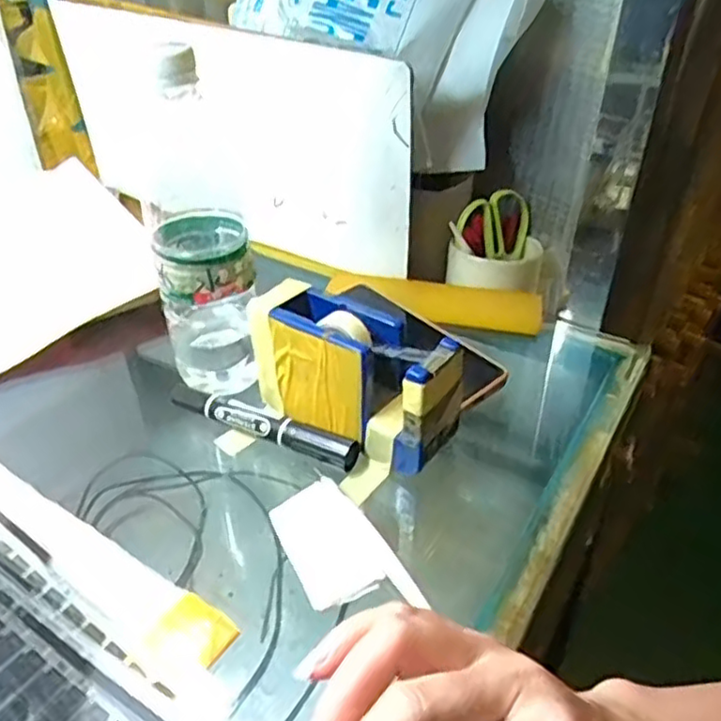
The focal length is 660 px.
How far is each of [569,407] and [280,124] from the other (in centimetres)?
35.8

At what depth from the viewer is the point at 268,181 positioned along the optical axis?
2.066ft

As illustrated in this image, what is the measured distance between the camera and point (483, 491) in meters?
0.649

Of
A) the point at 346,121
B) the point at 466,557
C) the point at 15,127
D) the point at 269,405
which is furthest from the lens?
the point at 15,127

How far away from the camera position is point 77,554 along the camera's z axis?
0.360 meters

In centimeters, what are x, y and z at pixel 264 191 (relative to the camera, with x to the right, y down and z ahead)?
(-9.3, -16.3, 63.9)

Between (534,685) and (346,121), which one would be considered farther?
(346,121)

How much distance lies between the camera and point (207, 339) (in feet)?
1.598

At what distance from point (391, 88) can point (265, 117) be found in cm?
14.0

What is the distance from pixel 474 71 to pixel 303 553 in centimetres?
39.6

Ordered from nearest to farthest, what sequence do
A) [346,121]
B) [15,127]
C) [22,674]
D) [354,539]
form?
[22,674] < [354,539] < [346,121] < [15,127]

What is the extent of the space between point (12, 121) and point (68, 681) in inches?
24.89

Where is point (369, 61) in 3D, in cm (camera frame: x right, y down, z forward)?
(0.7, -22.3, 49.3)

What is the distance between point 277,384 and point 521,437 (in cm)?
31.6

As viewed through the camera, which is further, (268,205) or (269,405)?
(268,205)

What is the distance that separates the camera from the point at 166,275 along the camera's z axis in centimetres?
42.2

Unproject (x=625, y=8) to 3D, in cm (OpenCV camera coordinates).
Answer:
(17.1, -22.7, 42.7)

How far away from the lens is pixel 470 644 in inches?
8.84

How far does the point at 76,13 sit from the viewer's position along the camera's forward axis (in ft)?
2.143

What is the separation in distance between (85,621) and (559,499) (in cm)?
26.7

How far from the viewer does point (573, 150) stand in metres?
0.560

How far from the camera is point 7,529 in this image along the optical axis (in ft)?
1.216

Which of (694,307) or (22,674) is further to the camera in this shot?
(694,307)
